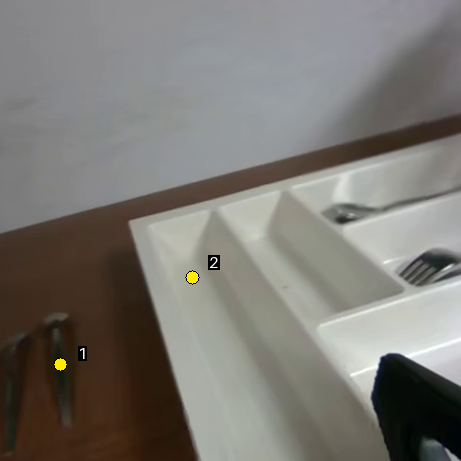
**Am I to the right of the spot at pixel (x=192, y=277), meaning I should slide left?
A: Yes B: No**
B

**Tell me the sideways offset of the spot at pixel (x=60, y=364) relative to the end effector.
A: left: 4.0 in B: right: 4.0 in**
A

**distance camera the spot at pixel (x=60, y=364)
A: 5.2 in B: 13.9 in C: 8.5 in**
B

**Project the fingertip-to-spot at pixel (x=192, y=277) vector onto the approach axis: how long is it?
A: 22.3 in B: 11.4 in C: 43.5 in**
B

